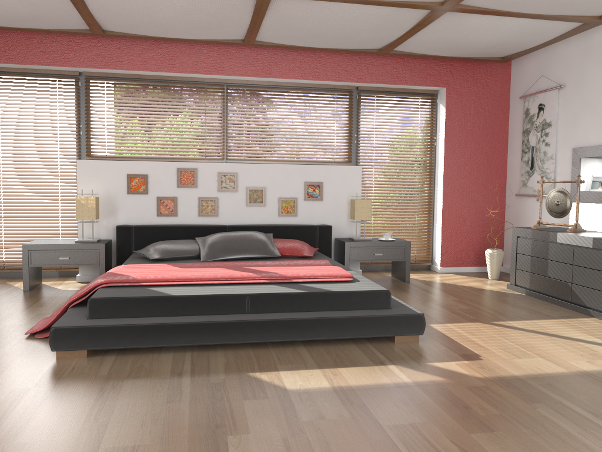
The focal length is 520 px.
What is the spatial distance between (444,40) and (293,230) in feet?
7.59

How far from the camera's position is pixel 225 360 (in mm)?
2888

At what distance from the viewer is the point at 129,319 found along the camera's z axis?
302 cm

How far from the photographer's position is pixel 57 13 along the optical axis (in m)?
4.26

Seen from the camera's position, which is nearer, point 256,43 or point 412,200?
point 256,43

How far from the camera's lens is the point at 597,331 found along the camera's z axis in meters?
3.60

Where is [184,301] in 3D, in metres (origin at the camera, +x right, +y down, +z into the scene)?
(-0.69, 0.45, 3.11)

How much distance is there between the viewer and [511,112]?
19.7 ft

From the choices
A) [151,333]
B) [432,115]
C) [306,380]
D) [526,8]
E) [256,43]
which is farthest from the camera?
[432,115]

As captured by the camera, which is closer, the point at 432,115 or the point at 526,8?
the point at 526,8

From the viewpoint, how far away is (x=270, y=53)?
5.46 m

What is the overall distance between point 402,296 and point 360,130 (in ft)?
6.96

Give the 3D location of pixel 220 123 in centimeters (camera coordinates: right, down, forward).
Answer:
(-86, -110, 558)

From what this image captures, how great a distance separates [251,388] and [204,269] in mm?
1445

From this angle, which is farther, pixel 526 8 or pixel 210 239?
pixel 210 239

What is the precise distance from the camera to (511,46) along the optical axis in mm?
4997

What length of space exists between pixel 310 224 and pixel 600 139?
2.84m

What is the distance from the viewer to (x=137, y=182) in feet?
17.1

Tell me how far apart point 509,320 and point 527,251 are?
1.19 meters

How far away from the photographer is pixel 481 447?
6.40 feet

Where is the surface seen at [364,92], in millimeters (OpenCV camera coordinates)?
(713, -1510, 5885)

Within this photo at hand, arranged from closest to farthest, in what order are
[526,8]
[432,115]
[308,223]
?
[526,8] < [308,223] < [432,115]

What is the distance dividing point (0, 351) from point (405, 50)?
4448 millimetres
